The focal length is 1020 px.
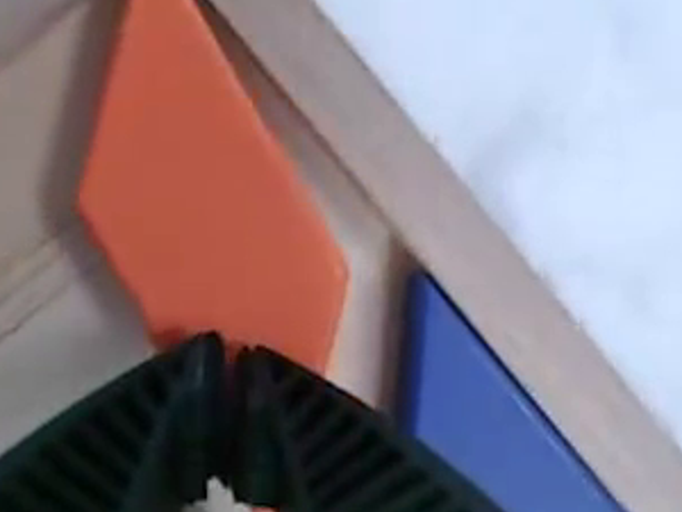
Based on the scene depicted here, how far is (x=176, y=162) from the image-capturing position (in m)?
0.126

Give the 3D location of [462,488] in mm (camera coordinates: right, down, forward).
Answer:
(12, 22, 100)

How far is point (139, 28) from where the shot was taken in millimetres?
123

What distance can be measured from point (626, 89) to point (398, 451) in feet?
0.183

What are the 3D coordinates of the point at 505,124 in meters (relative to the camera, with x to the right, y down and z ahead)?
(0.021, -0.016, 0.129)

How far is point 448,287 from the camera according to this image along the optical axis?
0.432 ft

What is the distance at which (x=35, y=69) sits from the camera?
127 millimetres

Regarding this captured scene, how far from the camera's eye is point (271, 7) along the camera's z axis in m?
0.128

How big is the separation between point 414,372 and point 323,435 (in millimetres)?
29

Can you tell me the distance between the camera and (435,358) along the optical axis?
0.133m

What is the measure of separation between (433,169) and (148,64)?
0.038 m

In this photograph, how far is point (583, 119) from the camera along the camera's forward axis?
130 millimetres

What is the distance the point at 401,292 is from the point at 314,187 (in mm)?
18

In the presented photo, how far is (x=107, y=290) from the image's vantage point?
0.132 meters

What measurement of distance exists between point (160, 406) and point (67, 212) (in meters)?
0.032

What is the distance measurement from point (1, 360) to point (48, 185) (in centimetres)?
2.4

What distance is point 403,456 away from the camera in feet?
0.343

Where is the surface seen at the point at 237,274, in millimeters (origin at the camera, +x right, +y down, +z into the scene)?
(-13, 2, 129)
